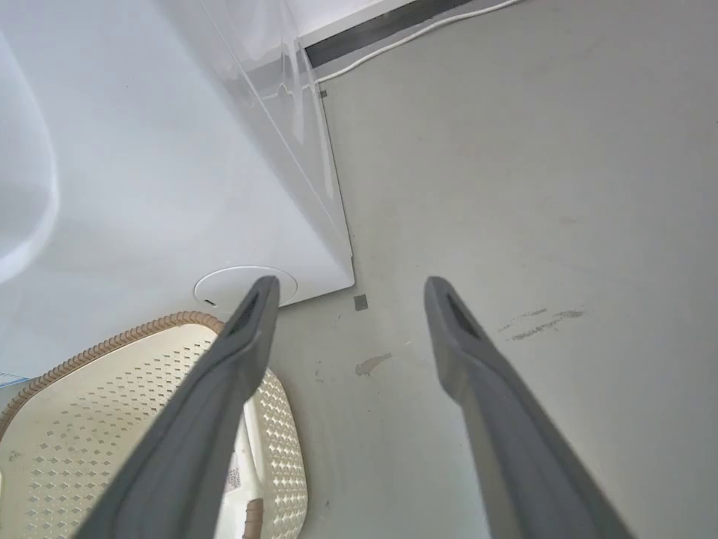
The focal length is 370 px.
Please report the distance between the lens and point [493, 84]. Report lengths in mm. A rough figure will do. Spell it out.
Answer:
Five hundred seventy-five millimetres
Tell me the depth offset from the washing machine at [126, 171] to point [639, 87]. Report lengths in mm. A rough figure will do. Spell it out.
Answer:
Two hundred fifty-four millimetres
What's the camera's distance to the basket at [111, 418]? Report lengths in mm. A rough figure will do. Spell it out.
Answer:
Four hundred twenty-six millimetres
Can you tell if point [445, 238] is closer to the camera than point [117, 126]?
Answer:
No
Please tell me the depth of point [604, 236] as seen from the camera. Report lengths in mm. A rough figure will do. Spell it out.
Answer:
Four hundred twenty-three millimetres
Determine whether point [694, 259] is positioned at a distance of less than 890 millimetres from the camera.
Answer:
Yes
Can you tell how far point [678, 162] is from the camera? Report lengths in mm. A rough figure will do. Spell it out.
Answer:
Four hundred thirty-four millimetres
